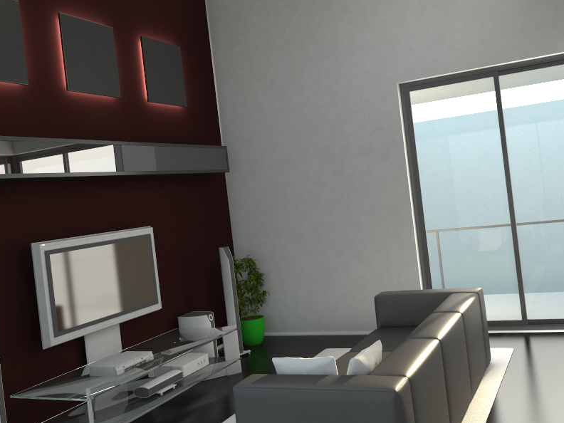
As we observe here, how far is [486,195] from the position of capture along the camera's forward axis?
650 centimetres

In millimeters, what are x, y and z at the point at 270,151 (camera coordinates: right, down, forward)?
(-138, -711, 7438)

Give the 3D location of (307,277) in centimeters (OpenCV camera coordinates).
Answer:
(29, 76, 735)

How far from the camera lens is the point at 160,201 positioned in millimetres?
6525

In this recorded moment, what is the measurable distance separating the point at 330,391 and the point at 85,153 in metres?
3.09

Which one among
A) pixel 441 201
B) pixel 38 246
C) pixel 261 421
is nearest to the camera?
pixel 261 421

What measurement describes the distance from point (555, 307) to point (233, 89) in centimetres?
432

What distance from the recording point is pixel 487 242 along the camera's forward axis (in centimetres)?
653

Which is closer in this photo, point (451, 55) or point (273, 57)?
point (451, 55)

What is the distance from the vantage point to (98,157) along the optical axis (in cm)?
533

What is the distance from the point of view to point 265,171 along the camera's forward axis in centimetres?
748

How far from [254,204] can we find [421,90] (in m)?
2.36

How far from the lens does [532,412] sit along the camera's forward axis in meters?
4.25

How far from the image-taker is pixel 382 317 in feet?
18.3

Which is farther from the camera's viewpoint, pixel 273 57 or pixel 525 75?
pixel 273 57

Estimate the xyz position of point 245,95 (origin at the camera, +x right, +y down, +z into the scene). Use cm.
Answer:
(-44, -140, 753)

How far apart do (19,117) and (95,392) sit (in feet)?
7.24

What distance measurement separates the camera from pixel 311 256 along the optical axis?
7.30 meters

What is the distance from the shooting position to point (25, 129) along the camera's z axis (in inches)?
198

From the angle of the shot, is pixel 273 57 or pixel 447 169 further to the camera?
pixel 273 57

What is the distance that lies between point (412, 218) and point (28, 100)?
3.95 metres

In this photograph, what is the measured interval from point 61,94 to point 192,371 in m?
2.70

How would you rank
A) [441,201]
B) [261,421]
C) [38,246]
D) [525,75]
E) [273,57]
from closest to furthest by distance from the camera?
[261,421] → [38,246] → [525,75] → [441,201] → [273,57]
